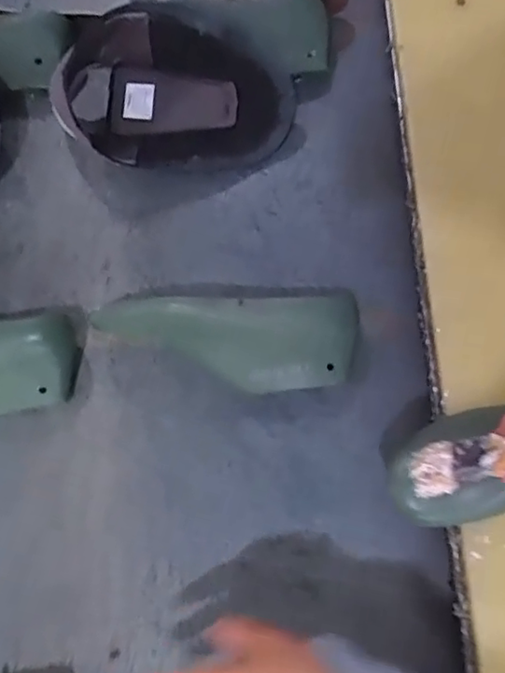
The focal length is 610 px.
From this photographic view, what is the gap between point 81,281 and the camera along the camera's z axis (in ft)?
2.103

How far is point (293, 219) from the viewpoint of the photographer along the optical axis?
64.5 cm

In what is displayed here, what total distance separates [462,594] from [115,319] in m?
0.372

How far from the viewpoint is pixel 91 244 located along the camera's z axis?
2.134 feet

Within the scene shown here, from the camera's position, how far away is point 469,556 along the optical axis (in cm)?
49.1

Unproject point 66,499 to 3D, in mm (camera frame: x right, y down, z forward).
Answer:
(-169, 149, 578)

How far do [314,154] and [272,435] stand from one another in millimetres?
307

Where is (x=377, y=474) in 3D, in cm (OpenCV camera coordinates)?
(11.7, 12.9, 56.6)

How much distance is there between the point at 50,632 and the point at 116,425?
7.26 inches

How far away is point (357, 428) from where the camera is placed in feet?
1.918

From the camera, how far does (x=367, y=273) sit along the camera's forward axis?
0.618 m

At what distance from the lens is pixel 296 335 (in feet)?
1.838

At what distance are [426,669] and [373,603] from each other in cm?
6.7

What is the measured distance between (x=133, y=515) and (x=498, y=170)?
0.487 meters

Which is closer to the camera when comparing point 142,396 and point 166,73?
point 142,396

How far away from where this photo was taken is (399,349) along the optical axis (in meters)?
0.597

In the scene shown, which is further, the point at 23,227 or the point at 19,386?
the point at 23,227

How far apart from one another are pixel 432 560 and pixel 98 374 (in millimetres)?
357

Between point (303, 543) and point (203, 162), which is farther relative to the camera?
point (203, 162)

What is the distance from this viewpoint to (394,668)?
521 millimetres

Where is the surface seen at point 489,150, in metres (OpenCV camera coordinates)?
(0.241, -0.189, 0.606)
